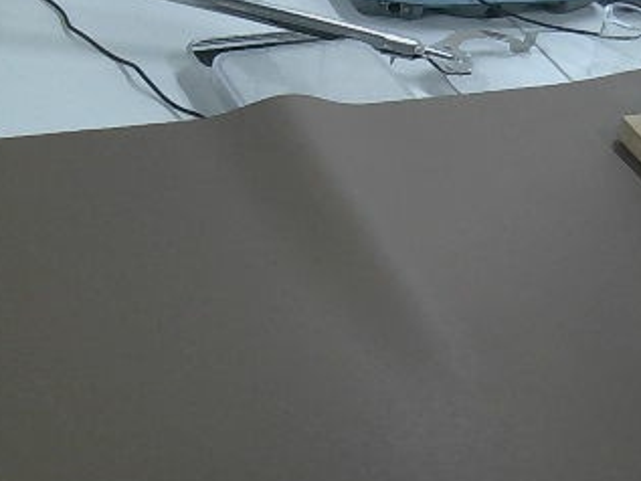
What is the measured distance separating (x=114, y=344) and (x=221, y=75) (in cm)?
36.2

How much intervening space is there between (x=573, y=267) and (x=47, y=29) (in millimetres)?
537

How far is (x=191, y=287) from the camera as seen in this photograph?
47.1cm

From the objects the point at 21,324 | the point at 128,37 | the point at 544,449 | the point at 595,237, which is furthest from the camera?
the point at 128,37

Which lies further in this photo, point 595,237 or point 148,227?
point 595,237

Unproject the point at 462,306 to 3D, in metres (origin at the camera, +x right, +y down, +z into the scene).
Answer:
(0.073, 0.034, 0.481)

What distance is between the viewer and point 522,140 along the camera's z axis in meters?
0.609

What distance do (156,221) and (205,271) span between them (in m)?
0.045

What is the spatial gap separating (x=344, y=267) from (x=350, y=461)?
125mm

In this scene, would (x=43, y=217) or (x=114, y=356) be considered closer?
(x=114, y=356)

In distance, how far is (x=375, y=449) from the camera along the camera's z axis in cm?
40.4

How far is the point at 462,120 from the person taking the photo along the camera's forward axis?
620 mm

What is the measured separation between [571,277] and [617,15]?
583 mm

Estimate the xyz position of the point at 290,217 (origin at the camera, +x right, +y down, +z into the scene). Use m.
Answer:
(-0.016, -0.013, 0.521)

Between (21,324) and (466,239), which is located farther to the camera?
(466,239)

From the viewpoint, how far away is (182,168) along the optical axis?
1.787 feet

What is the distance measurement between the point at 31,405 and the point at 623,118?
1.351 ft

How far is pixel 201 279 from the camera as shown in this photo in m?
0.476

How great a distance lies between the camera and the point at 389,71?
2.594 feet

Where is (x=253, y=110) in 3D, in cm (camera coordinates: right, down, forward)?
(-4.0, -7.9, 58.7)

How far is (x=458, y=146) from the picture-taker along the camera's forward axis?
0.596 meters

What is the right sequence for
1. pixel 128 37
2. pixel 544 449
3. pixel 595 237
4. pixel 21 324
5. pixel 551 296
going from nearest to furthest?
pixel 544 449
pixel 21 324
pixel 551 296
pixel 595 237
pixel 128 37

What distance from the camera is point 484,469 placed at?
401 millimetres
